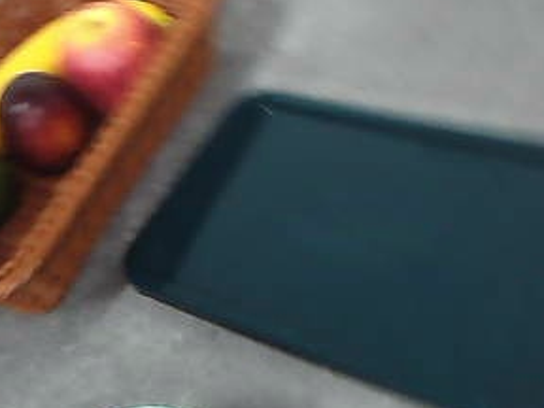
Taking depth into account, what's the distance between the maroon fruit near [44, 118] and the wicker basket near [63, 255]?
95 mm.
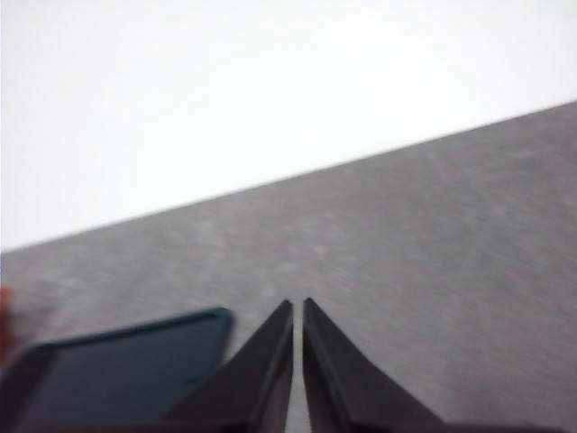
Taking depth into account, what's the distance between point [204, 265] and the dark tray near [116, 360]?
164 mm.
